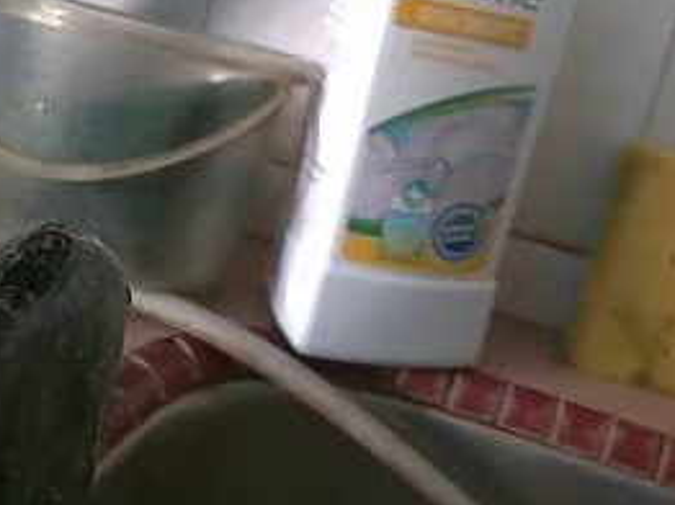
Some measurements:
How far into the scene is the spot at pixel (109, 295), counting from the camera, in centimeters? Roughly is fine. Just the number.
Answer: 10
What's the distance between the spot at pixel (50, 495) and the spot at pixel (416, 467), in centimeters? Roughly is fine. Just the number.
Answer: 28
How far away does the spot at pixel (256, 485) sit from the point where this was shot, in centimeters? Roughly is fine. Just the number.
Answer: 37
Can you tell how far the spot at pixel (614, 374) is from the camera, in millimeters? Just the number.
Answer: 394
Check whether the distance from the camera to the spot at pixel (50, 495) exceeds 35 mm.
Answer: yes
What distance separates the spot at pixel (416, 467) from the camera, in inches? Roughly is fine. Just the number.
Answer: 14
